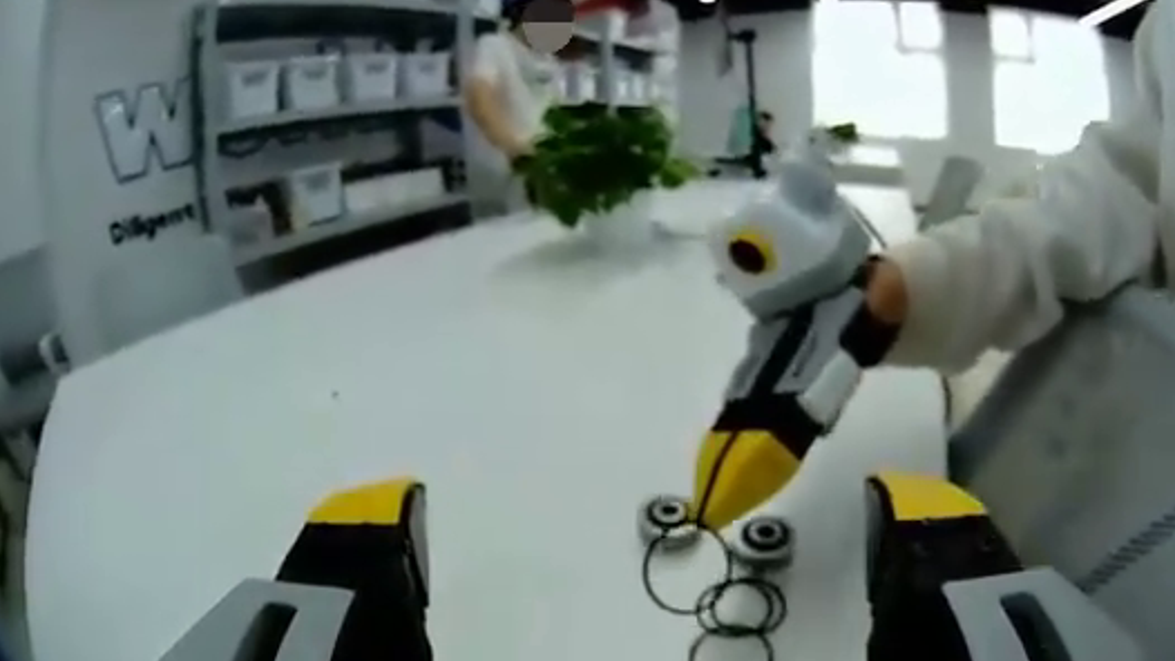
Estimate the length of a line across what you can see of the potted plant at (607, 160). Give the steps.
True size ~ 28.9 cm
Edges: (563, 221), (646, 108)
Size in the image = sqrt((646 - 563)**2 + (221 - 108)**2) = 140 px
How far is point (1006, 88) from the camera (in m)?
3.708
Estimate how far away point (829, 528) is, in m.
0.270
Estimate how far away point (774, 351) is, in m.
0.250
